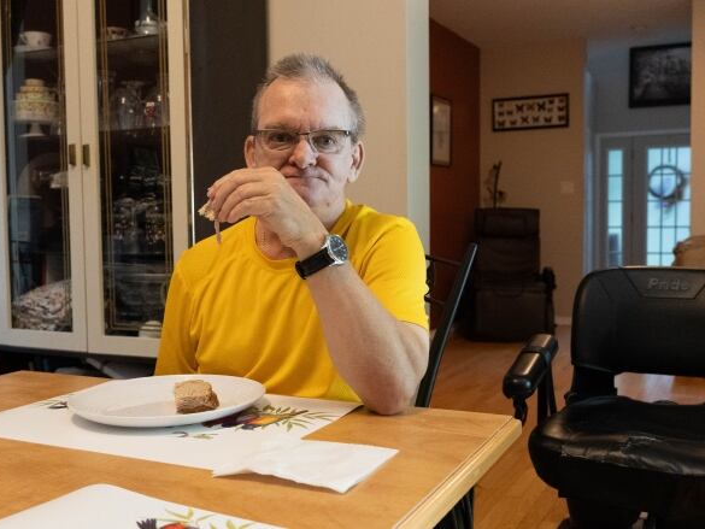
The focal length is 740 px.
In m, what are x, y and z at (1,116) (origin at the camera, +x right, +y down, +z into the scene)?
(-1.34, -0.57, 2.86)

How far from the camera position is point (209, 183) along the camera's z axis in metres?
2.55

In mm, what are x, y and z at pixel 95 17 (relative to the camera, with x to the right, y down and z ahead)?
(-933, -898, 2710)

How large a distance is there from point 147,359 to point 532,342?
4.95 feet

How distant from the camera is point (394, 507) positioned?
69 cm

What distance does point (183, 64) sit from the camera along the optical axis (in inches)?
98.4

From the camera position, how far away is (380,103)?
7.72ft

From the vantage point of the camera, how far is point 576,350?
203cm

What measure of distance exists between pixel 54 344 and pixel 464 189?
452 cm

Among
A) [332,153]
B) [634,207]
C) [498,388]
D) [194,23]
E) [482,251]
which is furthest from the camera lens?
[634,207]

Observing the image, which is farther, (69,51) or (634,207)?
(634,207)

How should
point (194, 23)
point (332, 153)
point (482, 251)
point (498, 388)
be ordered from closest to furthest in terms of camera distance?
point (332, 153), point (194, 23), point (498, 388), point (482, 251)

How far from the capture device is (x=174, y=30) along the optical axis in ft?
8.25

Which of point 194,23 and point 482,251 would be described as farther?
point 482,251

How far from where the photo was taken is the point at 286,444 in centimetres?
86

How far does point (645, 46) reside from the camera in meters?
7.04

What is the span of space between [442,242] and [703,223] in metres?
2.01

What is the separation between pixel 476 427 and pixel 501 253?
543 centimetres

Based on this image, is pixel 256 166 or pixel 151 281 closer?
pixel 256 166

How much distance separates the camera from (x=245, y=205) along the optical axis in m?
1.03

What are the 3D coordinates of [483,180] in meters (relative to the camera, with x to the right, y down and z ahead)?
(1.25, -0.81, 7.05)

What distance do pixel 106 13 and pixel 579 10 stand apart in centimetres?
413

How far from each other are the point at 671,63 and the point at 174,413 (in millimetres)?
7247
